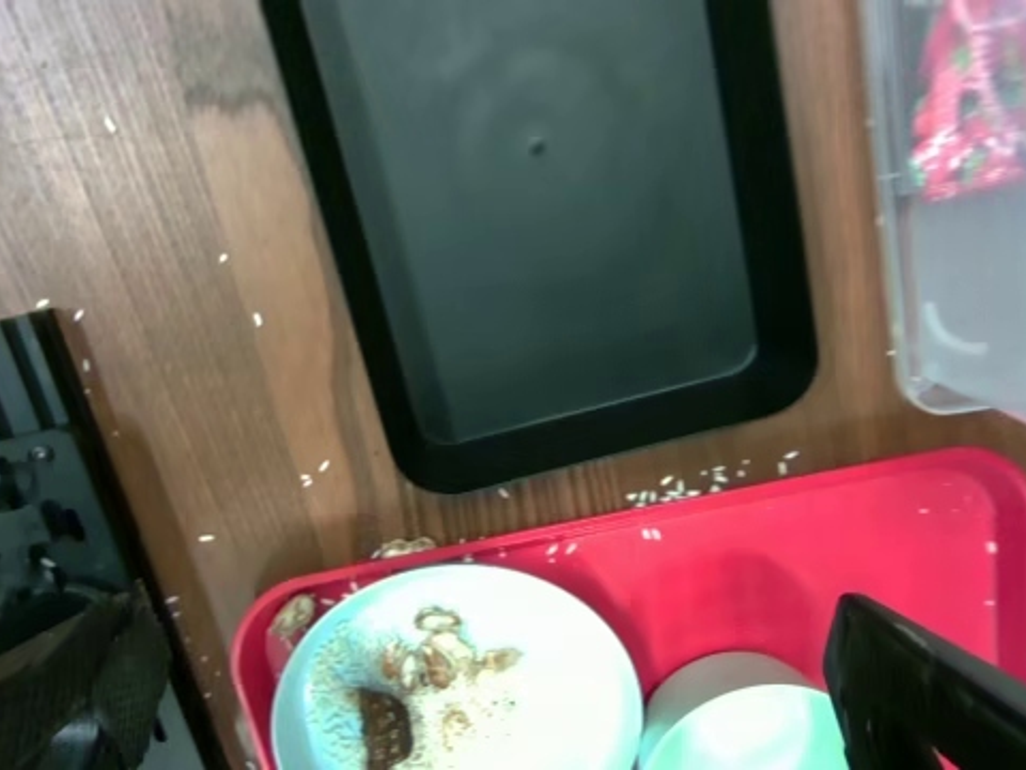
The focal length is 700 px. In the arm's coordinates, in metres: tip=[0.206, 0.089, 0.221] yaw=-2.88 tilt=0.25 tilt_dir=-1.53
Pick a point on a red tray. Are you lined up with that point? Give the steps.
Red tray: pixel (836, 533)
Where the gripper would land: (465, 353)
Gap right in the image ~ 0.193 m
Gap up in the image ~ -0.094 m
Image right, in the arm's axes = (cos(yaw), sin(yaw)) = (cos(-2.88), sin(-2.88)) = (-0.966, -0.259)
Image up, in the arm's axes = (-sin(yaw), cos(yaw)) = (0.259, -0.966)
Move = gap right * image right + gap up * image up = 0.193 * (-0.966, -0.259) + (-0.094) * (0.259, -0.966) = (-0.211, 0.041) m
Goal = tip + move = (0.206, 0.089) + (-0.211, 0.041) = (-0.005, 0.130) m
Length of the move = sqrt((-0.211)**2 + 0.041**2) = 0.215 m
Lined up (within 0.02 m)? 0.215 >= 0.02, so no
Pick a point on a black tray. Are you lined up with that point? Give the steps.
Black tray: pixel (537, 214)
Where the gripper would land: (465, 353)
Gap right in the image ~ 0.033 m
Gap up in the image ~ 0.064 m
Image right, in the arm's axes = (cos(yaw), sin(yaw)) = (cos(-2.88), sin(-2.88)) = (-0.966, -0.259)
Image up, in the arm's axes = (-sin(yaw), cos(yaw)) = (0.259, -0.966)
Move = gap right * image right + gap up * image up = 0.033 * (-0.966, -0.259) + 0.064 * (0.259, -0.966) = (-0.015, -0.070) m
Goal = tip + move = (0.206, 0.089) + (-0.015, -0.070) = (0.191, 0.019) m
Length of the move = sqrt((-0.015)**2 + (-0.070)**2) = 0.072 m
Lined up (within 0.02 m)? 0.072 >= 0.02, so no
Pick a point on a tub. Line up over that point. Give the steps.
Tub: pixel (1007, 321)
Where the gripper would land: (465, 353)
Gap right in the image ~ 0.212 m
Gap up in the image ~ 0.024 m
Image right, in the arm's axes = (cos(yaw), sin(yaw)) = (cos(-2.88), sin(-2.88)) = (-0.966, -0.259)
Image up, in the arm's axes = (-sin(yaw), cos(yaw)) = (0.259, -0.966)
Move = gap right * image right + gap up * image up = 0.212 * (-0.966, -0.259) + 0.024 * (0.259, -0.966) = (-0.199, -0.078) m
Goal = tip + move = (0.206, 0.089) + (-0.199, -0.078) = (0.007, 0.011) m
Length of the move = sqrt((-0.199)**2 + (-0.078)**2) = 0.214 m
Lined up to begin with (within 0.02 m)? 0.214 >= 0.02, so no
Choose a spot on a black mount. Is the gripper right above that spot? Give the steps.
Black mount: pixel (13, 471)
Where the gripper would land: (465, 353)
Gap right in the image ~ -0.202 m
Gap up in the image ~ -0.051 m
Image right, in the arm's axes = (cos(yaw), sin(yaw)) = (cos(-2.88), sin(-2.88)) = (-0.966, -0.259)
Image up, in the arm's axes = (-sin(yaw), cos(yaw)) = (0.259, -0.966)
Move = gap right * image right + gap up * image up = -0.202 * (-0.966, -0.259) + (-0.051) * (0.259, -0.966) = (0.182, 0.102) m
Goal = tip + move = (0.206, 0.089) + (0.182, 0.102) = (0.388, 0.191) m
Length of the move = sqrt(0.182**2 + 0.102**2) = 0.209 m
Lined up (within 0.02 m)? 0.209 >= 0.02, so no
